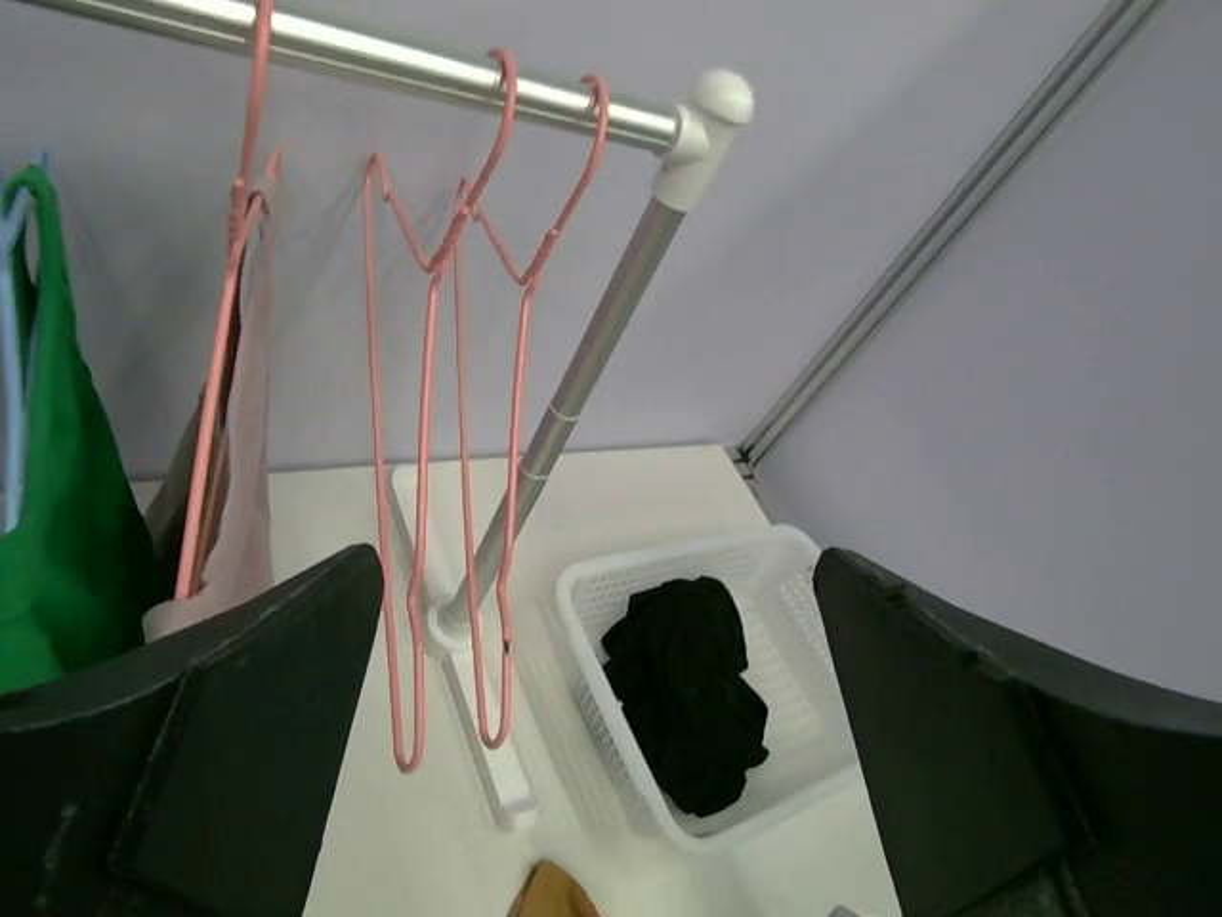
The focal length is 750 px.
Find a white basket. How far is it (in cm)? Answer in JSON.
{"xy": [766, 564], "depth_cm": 86.6}
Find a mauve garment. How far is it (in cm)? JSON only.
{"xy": [239, 511], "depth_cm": 33.4}
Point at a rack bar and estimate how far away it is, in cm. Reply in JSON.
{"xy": [316, 46], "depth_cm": 25.1}
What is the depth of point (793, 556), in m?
0.858
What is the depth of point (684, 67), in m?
0.566
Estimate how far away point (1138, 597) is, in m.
0.735
